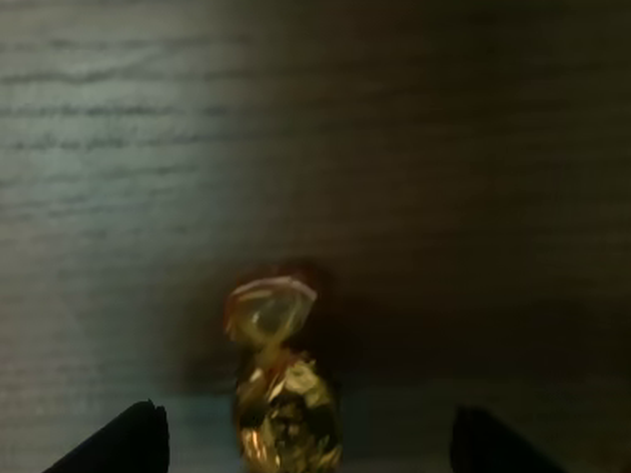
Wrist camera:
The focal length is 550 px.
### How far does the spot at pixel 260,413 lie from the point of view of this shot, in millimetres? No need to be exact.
95 millimeters

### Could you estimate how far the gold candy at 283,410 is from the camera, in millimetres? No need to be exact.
95 millimeters

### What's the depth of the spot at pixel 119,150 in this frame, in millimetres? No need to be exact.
97 millimeters

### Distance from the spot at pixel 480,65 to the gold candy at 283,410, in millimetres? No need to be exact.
71 millimeters

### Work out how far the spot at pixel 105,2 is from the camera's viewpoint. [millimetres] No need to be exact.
92 millimeters

